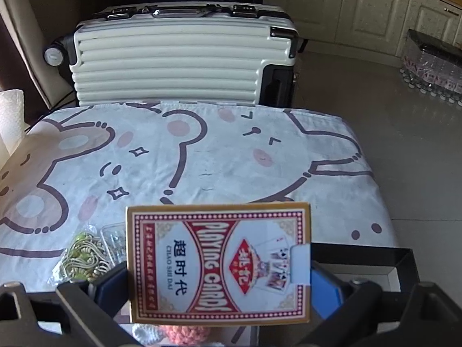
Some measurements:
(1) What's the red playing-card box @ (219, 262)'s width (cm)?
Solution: Best guess: 4.7cm.
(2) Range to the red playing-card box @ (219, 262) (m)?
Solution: Approximately 0.115m.
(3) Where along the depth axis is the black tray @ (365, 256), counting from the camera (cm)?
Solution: Somewhere near 35.4cm.
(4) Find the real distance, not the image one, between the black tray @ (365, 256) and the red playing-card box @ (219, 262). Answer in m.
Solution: About 0.309m, straight-line.
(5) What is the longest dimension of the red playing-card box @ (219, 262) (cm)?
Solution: About 7.2cm.
